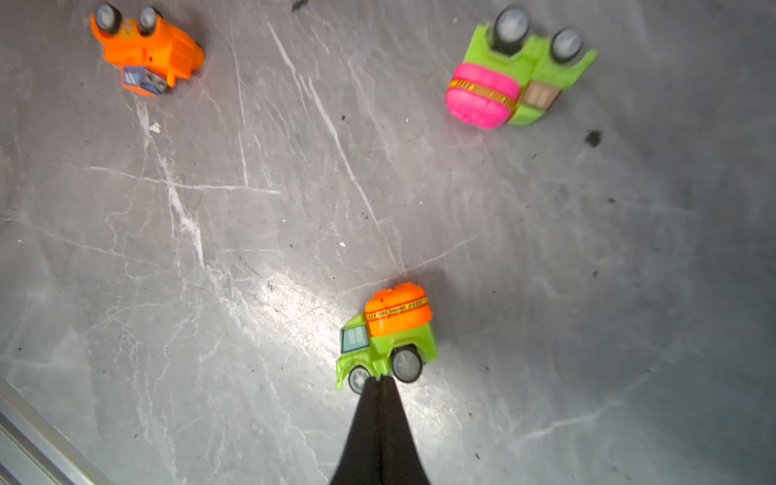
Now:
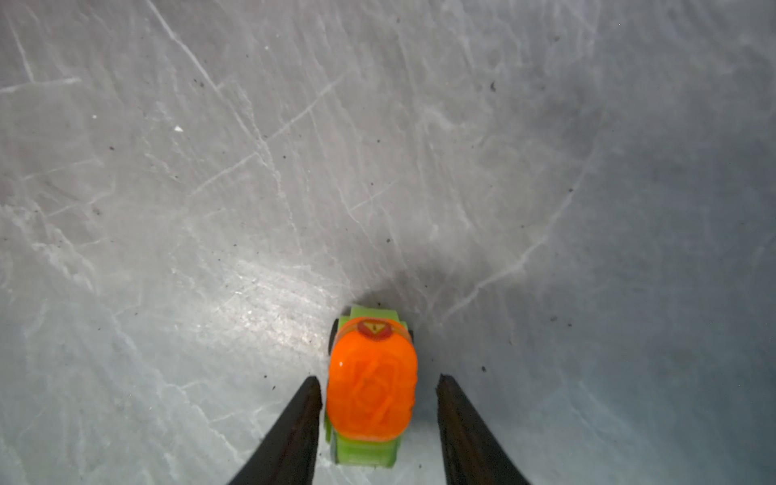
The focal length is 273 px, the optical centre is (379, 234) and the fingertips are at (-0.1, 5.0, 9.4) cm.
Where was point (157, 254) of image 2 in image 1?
[307, 329]
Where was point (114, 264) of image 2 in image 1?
[274, 328]
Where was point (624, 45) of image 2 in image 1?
[715, 268]
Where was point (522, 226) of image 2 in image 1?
[600, 387]
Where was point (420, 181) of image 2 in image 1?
[522, 330]
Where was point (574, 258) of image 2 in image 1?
[641, 426]
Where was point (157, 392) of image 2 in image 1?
[284, 430]
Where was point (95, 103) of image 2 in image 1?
[286, 211]
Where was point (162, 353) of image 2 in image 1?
[294, 402]
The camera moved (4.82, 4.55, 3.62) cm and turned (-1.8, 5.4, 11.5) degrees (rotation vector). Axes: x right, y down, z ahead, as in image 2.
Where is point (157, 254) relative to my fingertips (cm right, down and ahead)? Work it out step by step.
Same point in image 1: (307, 329)
Lens distortion: small
Corrected for the turn = (307, 329) rotated by (1.8, -5.4, -11.5) degrees = (300, 337)
Disparity in x = 300 - 157 = 143 px
Pixels from centre = 300 - 379 = -79 px
Depth = (focal length * move right - pixels from centre * move ahead) / disparity = (273 * 4.82 - (-79) * 3.62) / 143 = (1315.86 - (-285.98)) / 143 = 1601.84 / 143 = 11.2 cm
Right of the camera = (x - centre x) * depth / focal length = (157 - 379) * 11.2 / 273 = -9.1 cm
Down from the camera = (y - centre y) * depth / focal length = (254 - 234) * 11.2 / 273 = 0.8 cm
From the fingertips = (right, down, depth) - fingertips = (-9.1, 0.8, 11.2) - (-0.1, 5.0, 9.4) = (-9.0, -4.2, 1.8) cm
Is that point where the fingertips would close? no
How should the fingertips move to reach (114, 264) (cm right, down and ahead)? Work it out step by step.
Same point in image 1: (274, 328)
Lens distortion: small
Corrected for the turn = (274, 328) rotated by (1.8, -5.4, -11.5) degrees = (266, 344)
Disparity in x = 266 - 114 = 152 px
Pixels from centre = 266 - 379 = -113 px
Depth = (focal length * move right - pixels from centre * move ahead) / disparity = (273 * 4.82 - (-113) * 3.62) / 152 = (1315.86 - (-409.06)) / 152 = 1724.92 / 152 = 11.3 cm
Right of the camera = (x - centre x) * depth / focal length = (114 - 379) * 11.3 / 273 = -11.0 cm
Down from the camera = (y - centre y) * depth / focal length = (264 - 234) * 11.3 / 273 = 1.2 cm
From the fingertips = (right, down, depth) - fingertips = (-11.0, 1.2, 11.3) - (-0.1, 5.0, 9.4) = (-10.9, -3.8, 1.9) cm
Is that point where the fingertips would close? no
